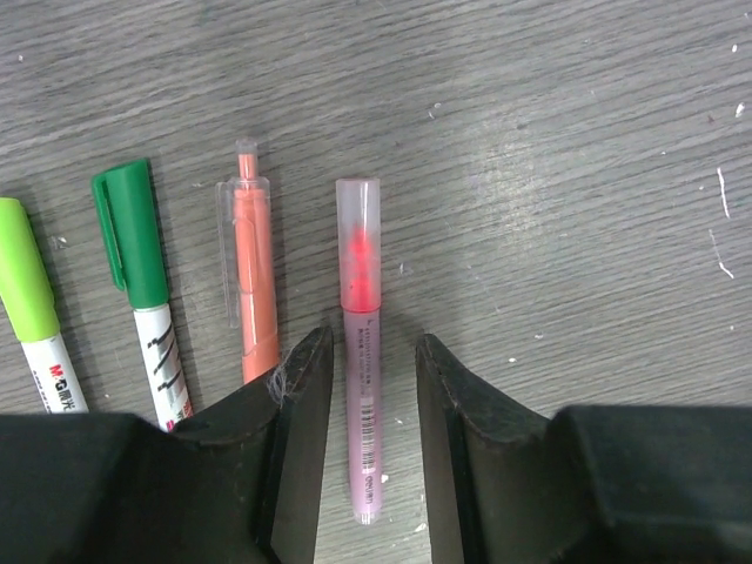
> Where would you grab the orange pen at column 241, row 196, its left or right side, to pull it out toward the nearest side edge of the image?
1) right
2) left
2
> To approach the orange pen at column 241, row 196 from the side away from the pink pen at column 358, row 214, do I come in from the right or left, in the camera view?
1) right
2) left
2
